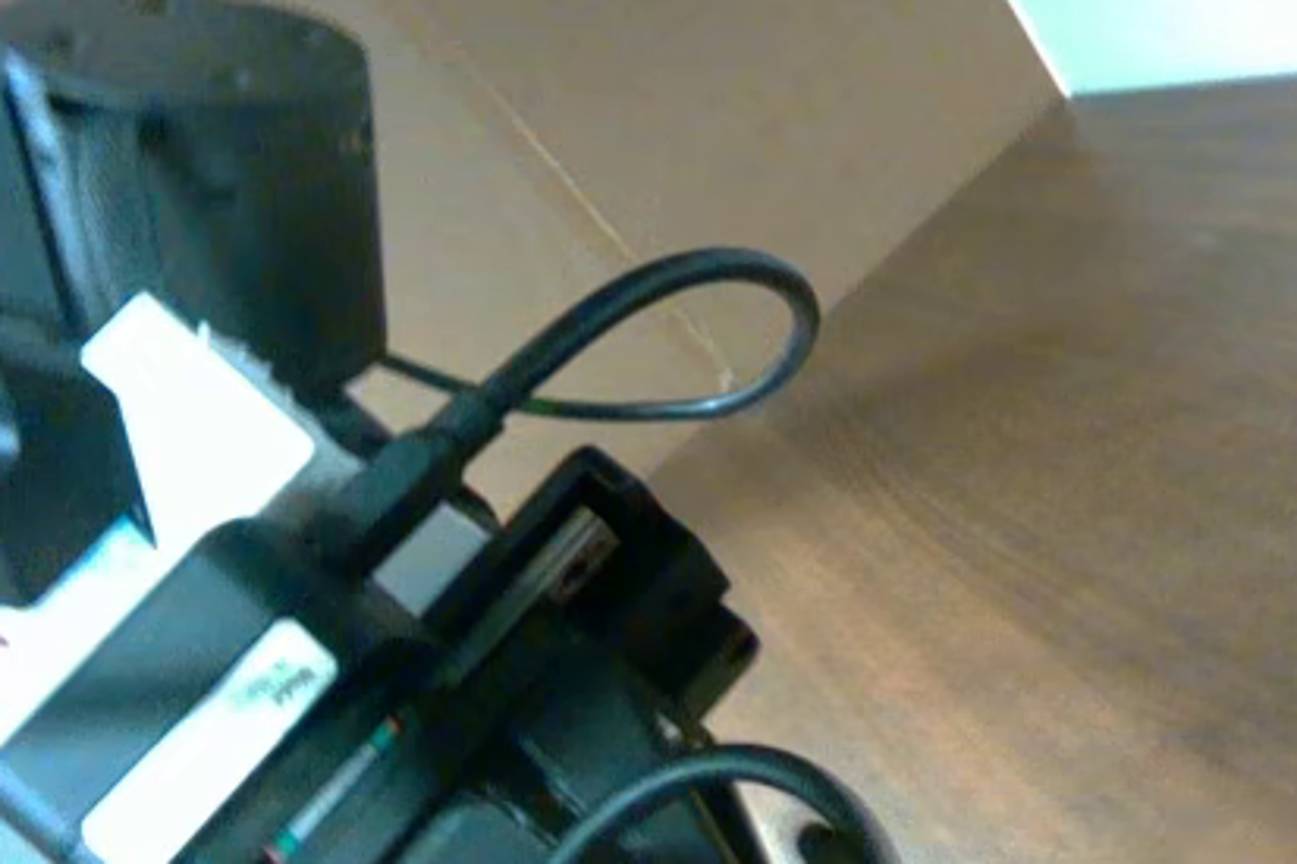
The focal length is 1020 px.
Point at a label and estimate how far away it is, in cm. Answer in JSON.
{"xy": [208, 755], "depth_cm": 11.4}
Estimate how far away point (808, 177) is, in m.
0.92
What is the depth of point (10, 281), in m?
0.19
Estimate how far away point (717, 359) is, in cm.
96.2
